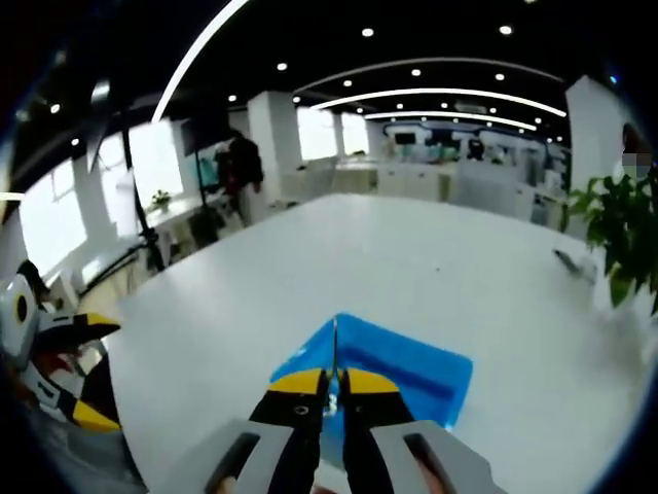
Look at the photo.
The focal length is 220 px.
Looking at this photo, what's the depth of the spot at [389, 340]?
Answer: about 22.5 cm
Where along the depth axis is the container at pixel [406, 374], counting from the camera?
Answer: about 21.8 cm
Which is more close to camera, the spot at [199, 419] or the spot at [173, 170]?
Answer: the spot at [199, 419]
